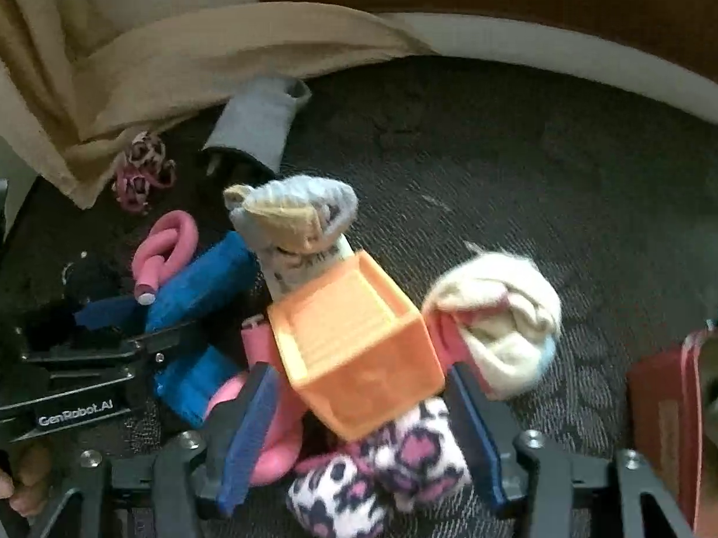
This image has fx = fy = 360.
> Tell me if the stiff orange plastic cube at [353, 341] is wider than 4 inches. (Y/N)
N.
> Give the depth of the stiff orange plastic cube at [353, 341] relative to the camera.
Maybe 5.0 inches.
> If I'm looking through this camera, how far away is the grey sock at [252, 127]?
About 8.6 inches from the camera.
